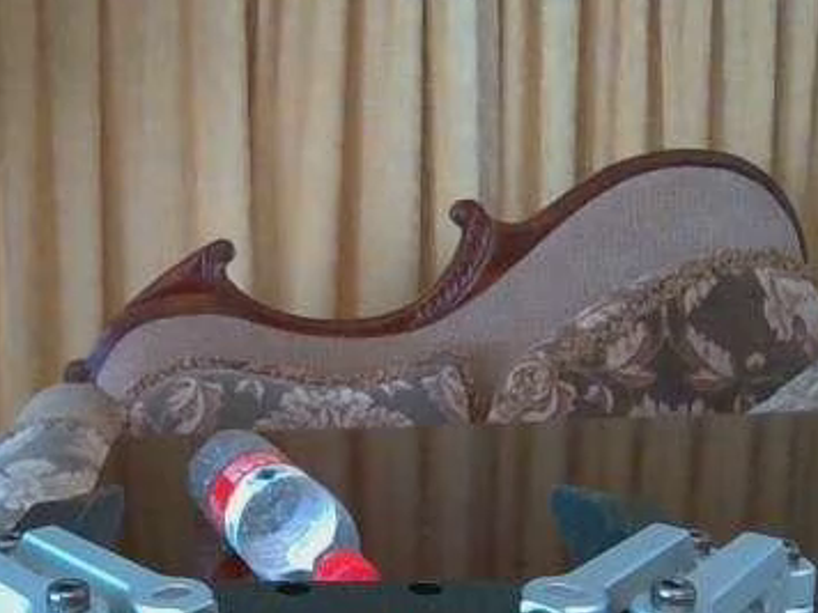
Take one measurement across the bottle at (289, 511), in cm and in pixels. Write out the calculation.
Physical span: about 6.8 cm
Edges: (242, 559), (319, 483)
Apparent span = sqrt((319 - 242)^2 + (559 - 483)^2) = 108 px
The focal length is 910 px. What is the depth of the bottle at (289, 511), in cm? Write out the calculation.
Distance = focal length * physical span / apparent span = 910 * 6.8 / 108 = 57.3 cm
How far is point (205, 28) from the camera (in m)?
2.447
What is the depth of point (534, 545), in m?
0.591
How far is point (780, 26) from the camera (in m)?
2.604
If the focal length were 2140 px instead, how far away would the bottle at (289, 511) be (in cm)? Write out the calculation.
Distance = focal length * physical span / apparent span = 2140 * 6.8 / 108 = 134.7 cm
